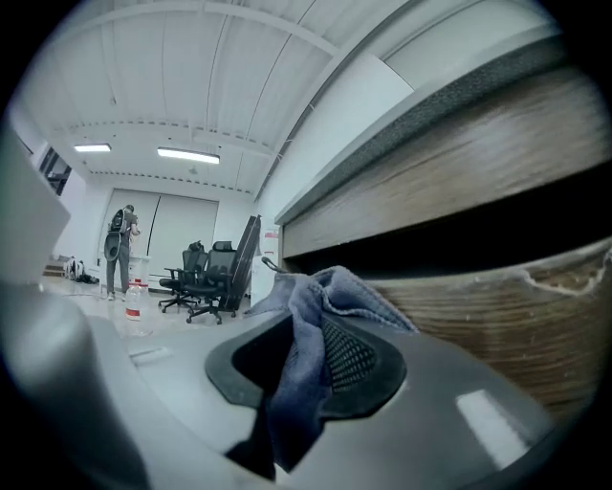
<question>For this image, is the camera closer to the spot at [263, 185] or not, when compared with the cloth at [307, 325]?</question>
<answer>no</answer>
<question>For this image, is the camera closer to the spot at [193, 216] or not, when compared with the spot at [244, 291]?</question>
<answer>no</answer>
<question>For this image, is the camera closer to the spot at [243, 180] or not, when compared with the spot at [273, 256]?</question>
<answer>no</answer>
